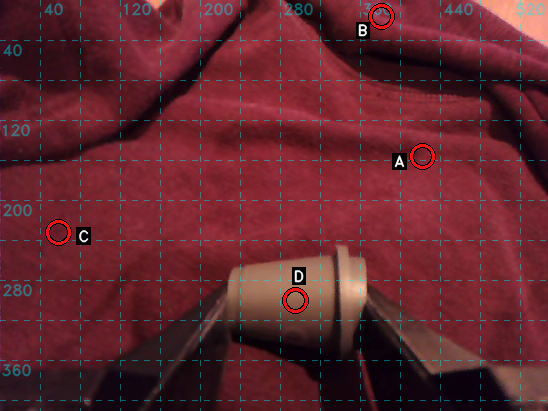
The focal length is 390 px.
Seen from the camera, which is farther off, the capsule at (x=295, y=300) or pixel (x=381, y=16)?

pixel (x=381, y=16)

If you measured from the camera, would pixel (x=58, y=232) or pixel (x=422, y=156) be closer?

pixel (x=58, y=232)

